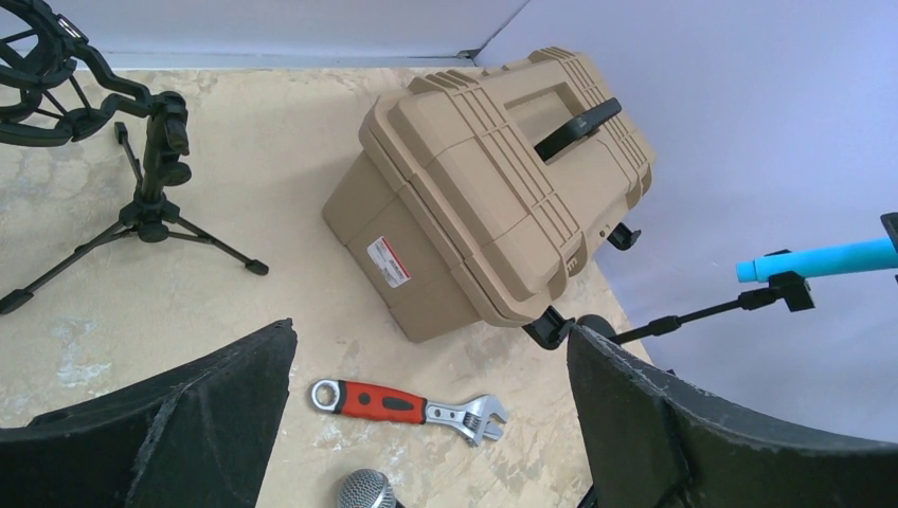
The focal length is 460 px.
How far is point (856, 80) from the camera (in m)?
0.599
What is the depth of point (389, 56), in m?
0.759
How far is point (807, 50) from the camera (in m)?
0.619
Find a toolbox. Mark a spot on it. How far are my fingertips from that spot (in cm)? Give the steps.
Where the fingertips would meet: pixel (431, 332), depth ≈ 14.8 cm
Toolbox: pixel (472, 217), depth ≈ 39.6 cm
Ahead = object depth - fingertip depth = 39.6 - 14.8 = 24.8 cm
Right of the fingertips ≈ 2.2 cm
Down from the fingertips ≈ -5.9 cm
Distance = √(ahead² + right² + down²) = √(24.8² + 2.2² + (-5.9)²) = 25.6 cm
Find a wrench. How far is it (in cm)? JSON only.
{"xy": [365, 401], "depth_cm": 48.1}
